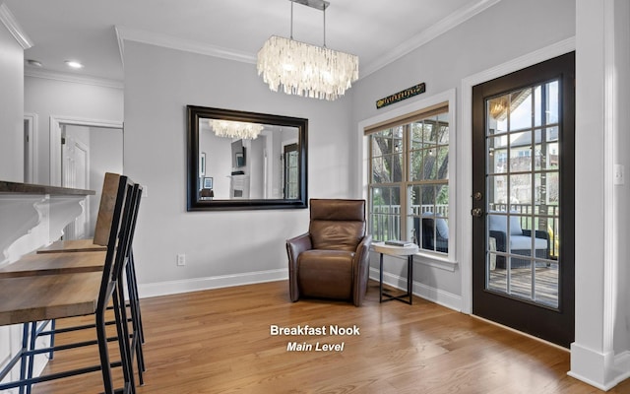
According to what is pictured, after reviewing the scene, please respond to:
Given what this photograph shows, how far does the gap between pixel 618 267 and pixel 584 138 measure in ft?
2.42

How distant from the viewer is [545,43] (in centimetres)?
233

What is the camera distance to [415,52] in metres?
3.46

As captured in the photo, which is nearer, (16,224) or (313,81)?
(16,224)

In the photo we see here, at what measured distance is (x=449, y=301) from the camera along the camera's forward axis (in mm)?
3074

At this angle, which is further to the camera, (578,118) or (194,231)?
(194,231)

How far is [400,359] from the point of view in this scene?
6.91 ft

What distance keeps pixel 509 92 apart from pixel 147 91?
3.26 meters

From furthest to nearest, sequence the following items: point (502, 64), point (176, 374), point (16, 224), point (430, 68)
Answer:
point (430, 68) → point (502, 64) → point (176, 374) → point (16, 224)

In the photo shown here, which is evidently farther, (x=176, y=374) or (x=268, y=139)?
(x=268, y=139)

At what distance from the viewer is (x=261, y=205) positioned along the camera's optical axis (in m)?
3.96

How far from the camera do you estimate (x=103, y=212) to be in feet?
5.67

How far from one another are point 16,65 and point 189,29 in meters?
1.49

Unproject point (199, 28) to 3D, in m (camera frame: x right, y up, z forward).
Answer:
(-1.11, 1.62, 3.26)

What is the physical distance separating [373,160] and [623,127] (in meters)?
2.55

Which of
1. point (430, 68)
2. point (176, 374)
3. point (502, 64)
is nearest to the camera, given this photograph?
point (176, 374)

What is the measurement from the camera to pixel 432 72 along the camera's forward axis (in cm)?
326

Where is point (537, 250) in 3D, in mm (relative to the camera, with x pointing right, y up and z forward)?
(1578, -380, 2406)

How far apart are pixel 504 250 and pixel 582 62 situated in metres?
1.38

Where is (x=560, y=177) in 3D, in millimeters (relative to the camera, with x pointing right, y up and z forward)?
(1617, 126, 2238)

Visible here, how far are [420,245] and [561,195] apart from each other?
1507 millimetres

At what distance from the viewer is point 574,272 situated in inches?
85.0

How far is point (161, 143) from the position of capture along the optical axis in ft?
11.4
